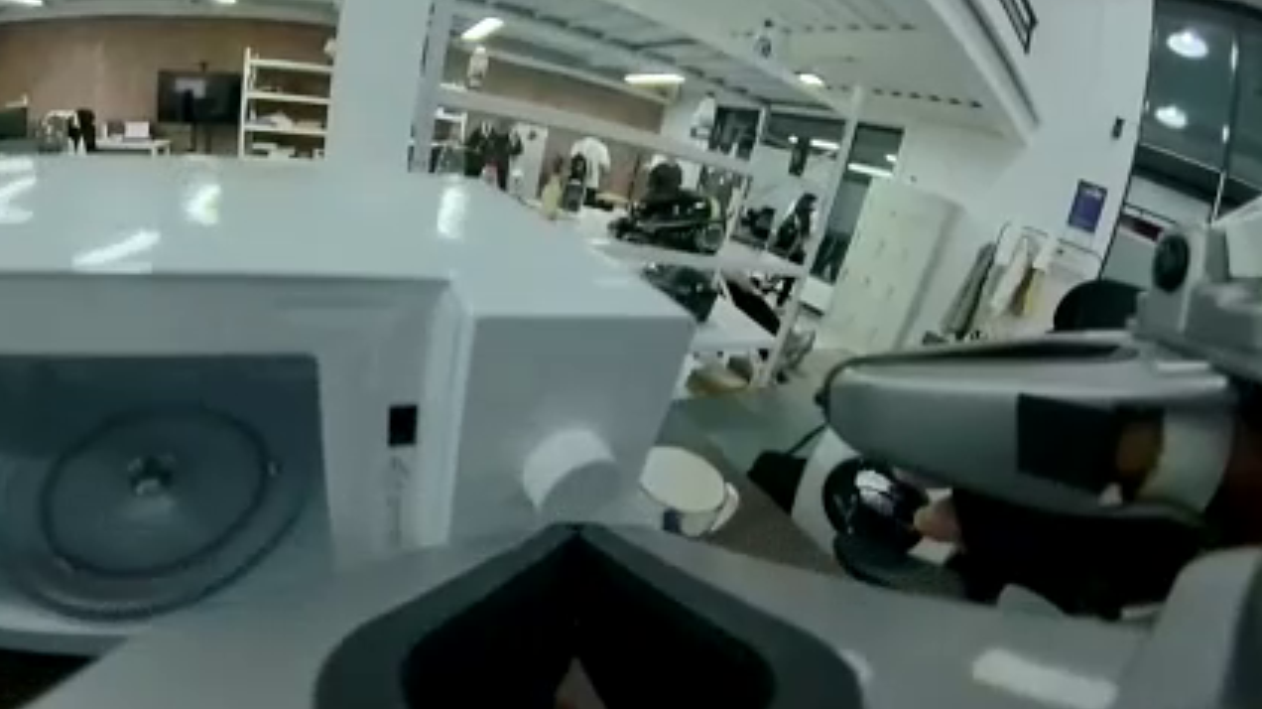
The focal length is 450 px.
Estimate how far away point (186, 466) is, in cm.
26.0
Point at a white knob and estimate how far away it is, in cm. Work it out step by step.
Pixel: (569, 478)
Edge pixels: (528, 495), (610, 454)
Apparent size = sqrt((610 - 528)^2 + (495 - 454)^2) = 92 px
Actual size ≈ 3.4 cm
Depth = focal length * actual size / apparent size = 450 * 3.4 / 92 = 16.6 cm
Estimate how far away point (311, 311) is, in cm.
13.6
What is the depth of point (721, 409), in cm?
203.7
